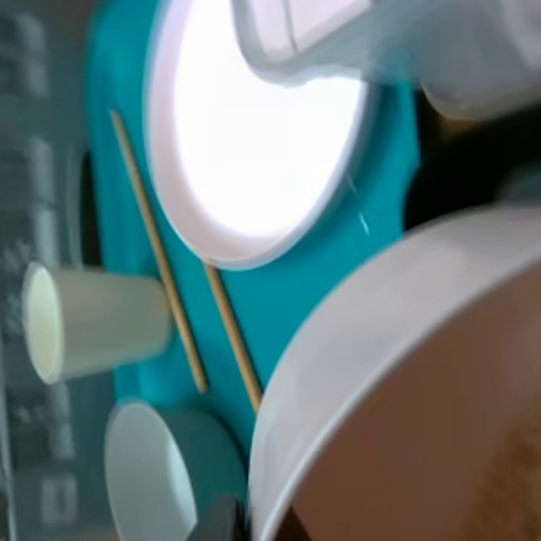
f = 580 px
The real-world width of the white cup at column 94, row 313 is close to 2.6 inches.
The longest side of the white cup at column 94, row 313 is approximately 4.1 inches.
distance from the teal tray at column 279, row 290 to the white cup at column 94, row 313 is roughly 4.9 inches
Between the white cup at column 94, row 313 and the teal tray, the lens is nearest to the teal tray.
